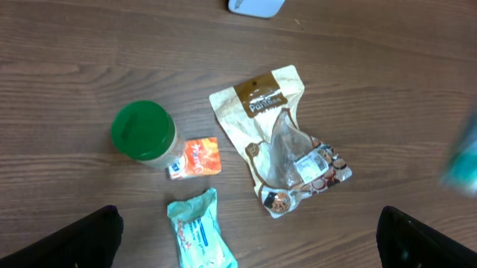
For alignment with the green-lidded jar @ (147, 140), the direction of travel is left.
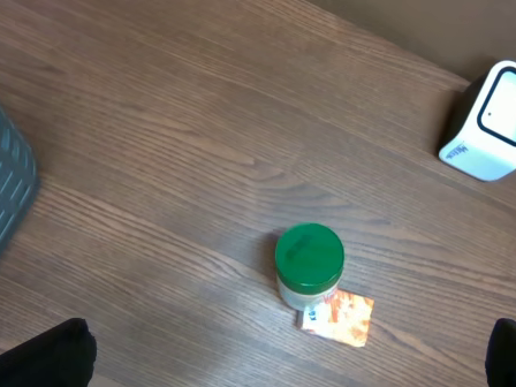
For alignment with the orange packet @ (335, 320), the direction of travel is right.
